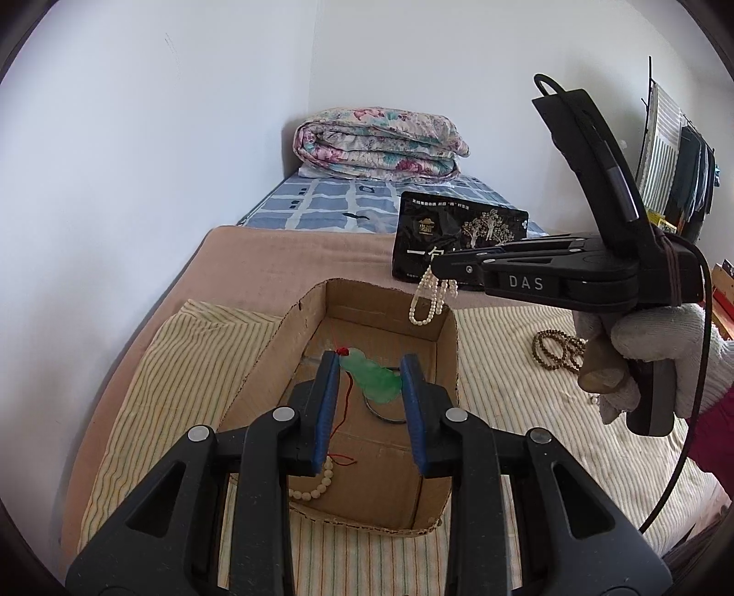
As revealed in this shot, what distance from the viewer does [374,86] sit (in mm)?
1269

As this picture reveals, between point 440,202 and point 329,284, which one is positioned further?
point 440,202

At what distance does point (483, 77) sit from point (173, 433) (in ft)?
6.273

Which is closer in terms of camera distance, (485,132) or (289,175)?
(289,175)

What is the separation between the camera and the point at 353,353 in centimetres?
12.6

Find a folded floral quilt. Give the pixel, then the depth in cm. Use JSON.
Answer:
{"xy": [381, 142], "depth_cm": 105.4}

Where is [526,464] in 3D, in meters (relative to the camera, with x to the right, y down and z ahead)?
(0.042, 0.047, 0.056)

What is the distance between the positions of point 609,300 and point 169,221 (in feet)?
1.828

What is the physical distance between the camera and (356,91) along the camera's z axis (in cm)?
128.4

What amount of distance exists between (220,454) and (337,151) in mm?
1165

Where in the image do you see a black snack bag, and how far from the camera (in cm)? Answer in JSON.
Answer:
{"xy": [459, 225], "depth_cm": 44.9}

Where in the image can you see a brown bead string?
(558,351)

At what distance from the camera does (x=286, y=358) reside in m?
0.282

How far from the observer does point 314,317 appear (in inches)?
13.52

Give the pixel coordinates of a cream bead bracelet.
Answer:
(319, 486)

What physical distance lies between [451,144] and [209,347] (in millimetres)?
1122

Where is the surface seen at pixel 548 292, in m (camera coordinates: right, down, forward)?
(0.080, 0.001, 0.106)

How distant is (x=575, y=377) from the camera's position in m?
0.312

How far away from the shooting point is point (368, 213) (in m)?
0.757

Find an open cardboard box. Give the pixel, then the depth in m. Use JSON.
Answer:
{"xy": [447, 353], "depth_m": 0.292}

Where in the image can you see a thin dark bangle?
(383, 415)

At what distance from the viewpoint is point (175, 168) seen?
37.8cm

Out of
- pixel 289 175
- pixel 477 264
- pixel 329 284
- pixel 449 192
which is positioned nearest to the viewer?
pixel 477 264
